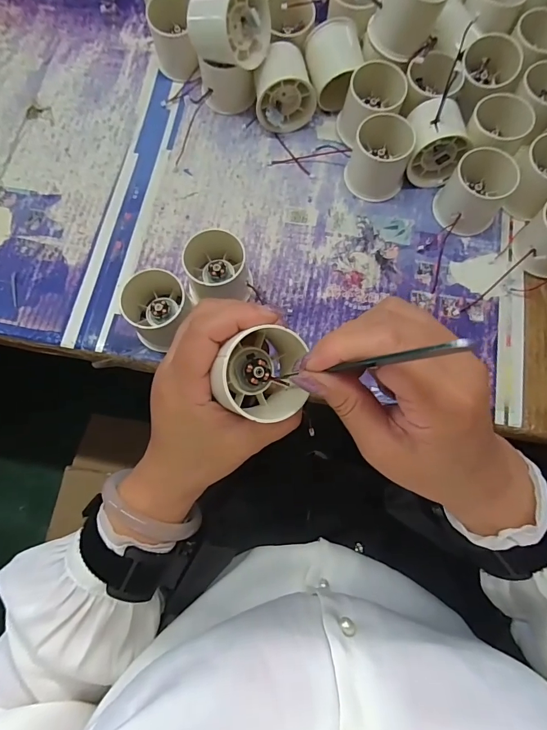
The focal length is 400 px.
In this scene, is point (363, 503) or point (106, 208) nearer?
point (363, 503)

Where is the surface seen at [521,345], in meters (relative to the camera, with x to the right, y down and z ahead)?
(0.213, -0.017, 0.341)

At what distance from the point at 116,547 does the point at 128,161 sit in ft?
1.166

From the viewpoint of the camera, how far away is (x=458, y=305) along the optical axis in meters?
0.353

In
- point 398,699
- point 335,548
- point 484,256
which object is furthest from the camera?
point 484,256

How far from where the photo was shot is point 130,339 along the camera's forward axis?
35.4 centimetres

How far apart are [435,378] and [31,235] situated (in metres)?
0.392

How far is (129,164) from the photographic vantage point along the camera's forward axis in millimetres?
399

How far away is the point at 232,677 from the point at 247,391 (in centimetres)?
14.1

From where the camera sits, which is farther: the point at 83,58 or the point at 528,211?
the point at 83,58

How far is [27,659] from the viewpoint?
240mm

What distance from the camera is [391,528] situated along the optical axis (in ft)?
1.066

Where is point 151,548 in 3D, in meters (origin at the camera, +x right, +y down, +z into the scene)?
(-0.077, 0.117, 0.253)

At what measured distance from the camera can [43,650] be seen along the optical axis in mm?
239

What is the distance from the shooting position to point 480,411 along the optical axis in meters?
0.170

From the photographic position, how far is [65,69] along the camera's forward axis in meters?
0.429

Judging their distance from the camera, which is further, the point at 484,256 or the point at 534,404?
the point at 484,256

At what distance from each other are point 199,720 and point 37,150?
48.8 cm

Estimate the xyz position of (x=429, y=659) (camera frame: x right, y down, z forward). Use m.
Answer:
(0.080, 0.152, 0.205)

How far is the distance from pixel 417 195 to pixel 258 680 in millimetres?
399

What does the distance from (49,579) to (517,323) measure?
1.332 feet

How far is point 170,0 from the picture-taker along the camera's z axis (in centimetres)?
37.5

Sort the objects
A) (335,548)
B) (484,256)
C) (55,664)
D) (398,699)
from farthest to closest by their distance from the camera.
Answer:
(484,256) > (335,548) > (55,664) > (398,699)
